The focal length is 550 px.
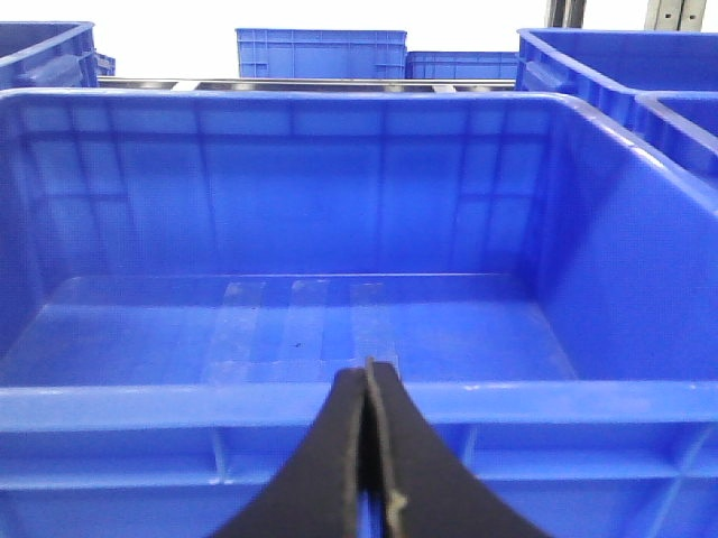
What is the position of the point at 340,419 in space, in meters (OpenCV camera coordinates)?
(-0.004, 0.027, 0.090)

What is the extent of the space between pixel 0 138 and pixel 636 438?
1.349 feet

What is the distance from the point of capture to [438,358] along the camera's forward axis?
38.5 cm

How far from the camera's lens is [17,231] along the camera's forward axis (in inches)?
15.53

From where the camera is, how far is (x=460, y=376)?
1.216 feet

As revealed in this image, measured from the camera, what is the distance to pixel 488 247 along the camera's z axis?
1.509 ft

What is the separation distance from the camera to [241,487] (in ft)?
0.561

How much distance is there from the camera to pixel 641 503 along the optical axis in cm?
17.7

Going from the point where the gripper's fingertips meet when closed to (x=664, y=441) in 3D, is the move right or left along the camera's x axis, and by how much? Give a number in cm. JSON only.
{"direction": "right", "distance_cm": 8.5}

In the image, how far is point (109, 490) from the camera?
16.8cm

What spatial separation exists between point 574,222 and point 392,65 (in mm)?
935

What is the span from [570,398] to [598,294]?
22.0 centimetres

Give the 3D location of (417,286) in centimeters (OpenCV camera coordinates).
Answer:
(4.5, 2.4, 45.7)

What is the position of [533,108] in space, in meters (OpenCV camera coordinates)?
(0.125, -0.110, 0.406)

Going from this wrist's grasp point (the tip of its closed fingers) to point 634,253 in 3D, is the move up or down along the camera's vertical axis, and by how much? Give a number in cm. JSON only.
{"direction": "up", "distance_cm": 3.4}

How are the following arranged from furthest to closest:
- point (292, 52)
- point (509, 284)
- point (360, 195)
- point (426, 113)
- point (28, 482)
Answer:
point (292, 52) > point (509, 284) > point (360, 195) > point (426, 113) > point (28, 482)

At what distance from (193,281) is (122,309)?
0.057 meters

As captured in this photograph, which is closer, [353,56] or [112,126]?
[112,126]

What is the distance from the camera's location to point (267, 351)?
0.388 metres

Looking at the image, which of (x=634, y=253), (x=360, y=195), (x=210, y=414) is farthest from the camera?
(x=360, y=195)

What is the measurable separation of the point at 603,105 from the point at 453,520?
45.1 centimetres

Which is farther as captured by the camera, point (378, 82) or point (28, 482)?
point (378, 82)

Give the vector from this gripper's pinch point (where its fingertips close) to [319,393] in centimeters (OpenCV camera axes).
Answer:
(-1.2, 0.4, 2.7)

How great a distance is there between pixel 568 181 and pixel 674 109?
4.19 inches

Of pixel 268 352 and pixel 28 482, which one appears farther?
pixel 268 352

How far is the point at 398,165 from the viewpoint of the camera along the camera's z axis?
42.1cm

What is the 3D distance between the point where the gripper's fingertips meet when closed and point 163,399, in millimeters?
59
